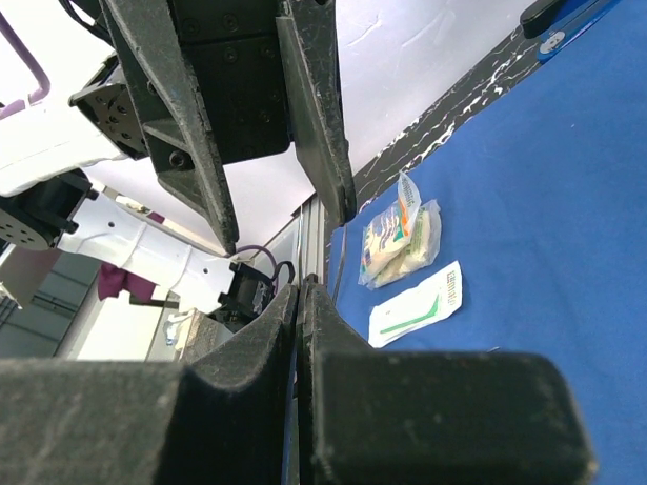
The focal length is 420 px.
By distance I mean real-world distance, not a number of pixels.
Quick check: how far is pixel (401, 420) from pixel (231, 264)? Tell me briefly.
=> Somewhere around 0.534 m.
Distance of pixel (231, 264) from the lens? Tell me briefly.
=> 0.549 m or so.
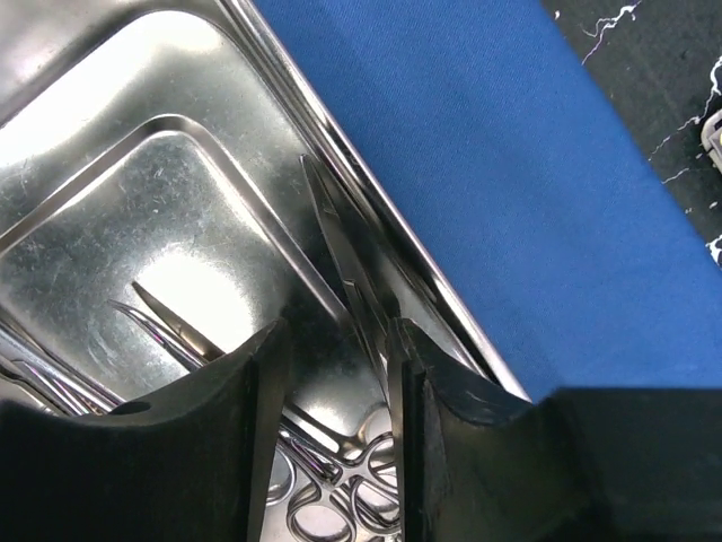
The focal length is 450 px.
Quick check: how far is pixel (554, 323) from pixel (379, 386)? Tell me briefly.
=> Somewhere around 0.067 m.
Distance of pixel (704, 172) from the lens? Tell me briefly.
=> 0.158 m or so.
